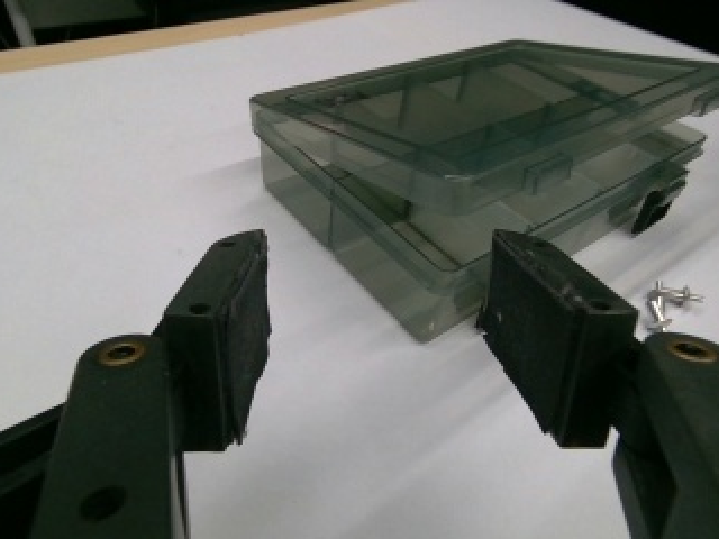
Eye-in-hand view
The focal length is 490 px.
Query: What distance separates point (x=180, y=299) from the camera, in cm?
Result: ~7.7 centimeters
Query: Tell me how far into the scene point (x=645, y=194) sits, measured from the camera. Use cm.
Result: ~24.1 centimeters
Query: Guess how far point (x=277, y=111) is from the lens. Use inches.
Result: ~8.4 inches
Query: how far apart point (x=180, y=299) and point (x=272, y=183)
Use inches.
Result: ~6.9 inches
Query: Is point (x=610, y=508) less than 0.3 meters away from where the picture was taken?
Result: Yes
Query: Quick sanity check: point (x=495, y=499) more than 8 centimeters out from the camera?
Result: Yes
